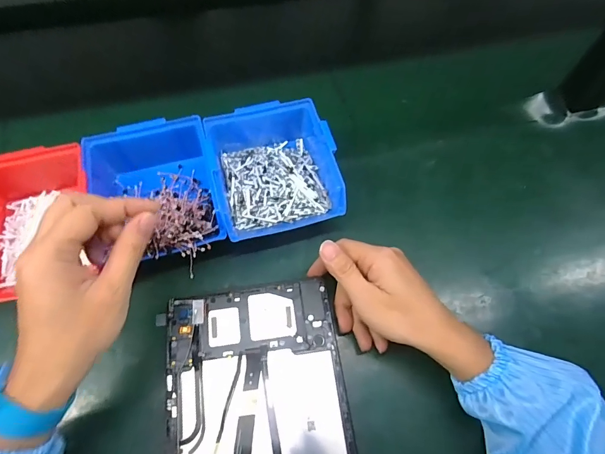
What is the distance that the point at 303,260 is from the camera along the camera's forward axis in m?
0.39

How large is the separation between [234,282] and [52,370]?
17.5 cm

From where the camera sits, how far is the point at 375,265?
1.025 ft

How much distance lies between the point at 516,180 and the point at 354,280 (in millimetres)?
242

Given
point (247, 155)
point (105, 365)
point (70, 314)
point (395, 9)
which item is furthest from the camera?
point (395, 9)

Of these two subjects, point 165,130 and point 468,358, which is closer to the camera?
point 468,358

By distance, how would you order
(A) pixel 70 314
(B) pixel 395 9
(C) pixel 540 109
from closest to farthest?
(A) pixel 70 314
(C) pixel 540 109
(B) pixel 395 9

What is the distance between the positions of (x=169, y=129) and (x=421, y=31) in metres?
0.55

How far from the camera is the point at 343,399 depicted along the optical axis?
31.6cm

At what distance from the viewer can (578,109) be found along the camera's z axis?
0.47 metres

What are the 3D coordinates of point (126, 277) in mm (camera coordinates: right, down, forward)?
(-124, 35, 255)

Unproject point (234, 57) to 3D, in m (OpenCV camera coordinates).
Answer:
(-0.140, -0.345, 0.739)

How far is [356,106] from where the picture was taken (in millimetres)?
506

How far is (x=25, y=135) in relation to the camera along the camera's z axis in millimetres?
480

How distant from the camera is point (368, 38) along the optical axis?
27.50 inches

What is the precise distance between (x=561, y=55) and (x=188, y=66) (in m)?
0.64

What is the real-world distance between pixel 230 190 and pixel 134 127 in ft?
0.38

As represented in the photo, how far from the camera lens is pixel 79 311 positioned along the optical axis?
0.757 ft

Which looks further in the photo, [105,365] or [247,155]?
[247,155]

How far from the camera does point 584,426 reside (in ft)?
0.87

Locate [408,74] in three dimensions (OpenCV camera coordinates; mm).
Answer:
(158, -228, 542)

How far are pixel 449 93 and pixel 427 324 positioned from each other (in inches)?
14.01

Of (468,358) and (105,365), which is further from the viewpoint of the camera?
(105,365)
